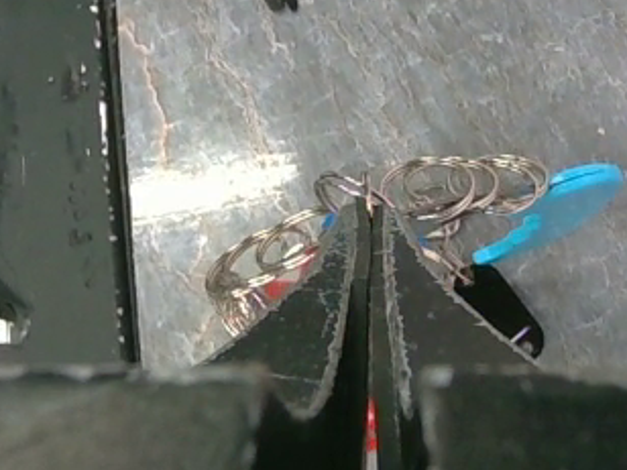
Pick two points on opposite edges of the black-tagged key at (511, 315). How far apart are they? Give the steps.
Physical span: about 4.4 cm
Endpoints: (466, 270), (542, 346)
Span in pixels = sqrt((542 - 466)^2 + (346 - 270)^2) = 107 px
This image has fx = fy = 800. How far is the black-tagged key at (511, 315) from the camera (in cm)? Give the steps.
Depth = focal length * physical span / span in pixels = 800 * 4.4 / 107 = 32.9 cm
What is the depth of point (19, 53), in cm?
37.8
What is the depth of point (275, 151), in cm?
36.4
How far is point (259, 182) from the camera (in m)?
0.360
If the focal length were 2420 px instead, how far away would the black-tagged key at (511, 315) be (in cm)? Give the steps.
Depth = focal length * physical span / span in pixels = 2420 * 4.4 / 107 = 99.5 cm
